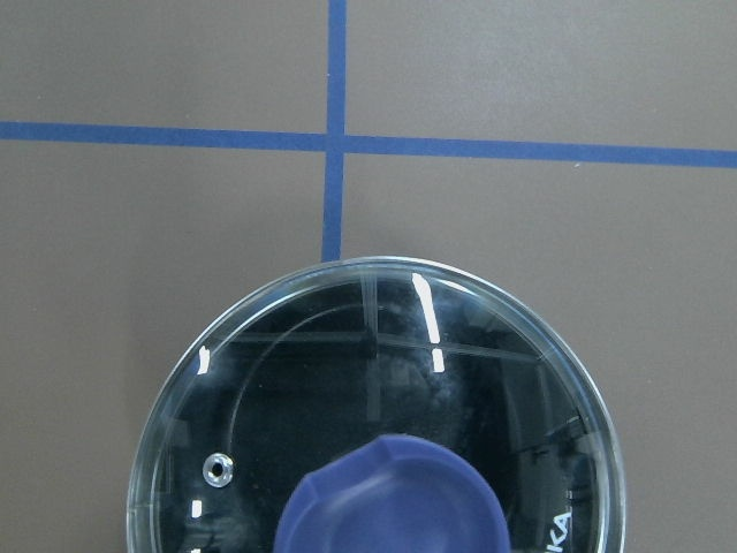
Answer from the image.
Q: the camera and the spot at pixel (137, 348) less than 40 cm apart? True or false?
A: true
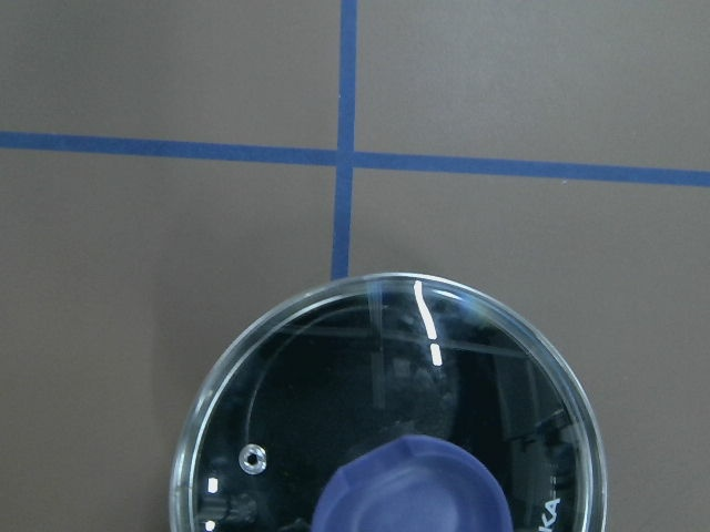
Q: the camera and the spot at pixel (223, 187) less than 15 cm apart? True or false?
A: false
